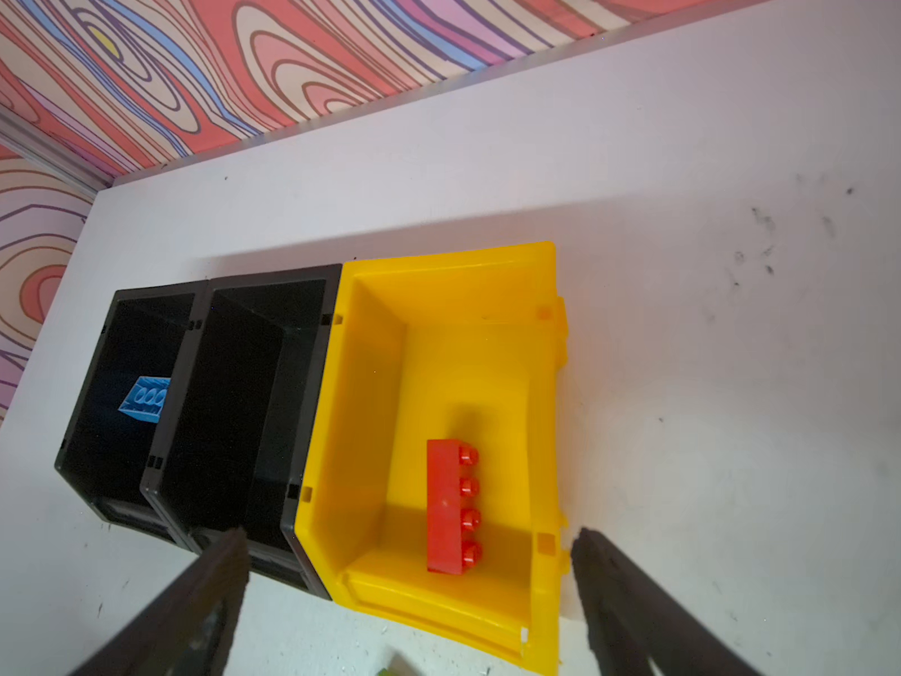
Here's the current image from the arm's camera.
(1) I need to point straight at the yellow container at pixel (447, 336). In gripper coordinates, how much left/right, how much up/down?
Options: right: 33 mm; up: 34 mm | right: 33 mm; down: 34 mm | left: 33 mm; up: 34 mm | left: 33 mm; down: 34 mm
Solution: right: 33 mm; down: 34 mm
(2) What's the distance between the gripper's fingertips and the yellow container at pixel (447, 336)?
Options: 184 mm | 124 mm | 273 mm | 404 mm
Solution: 184 mm
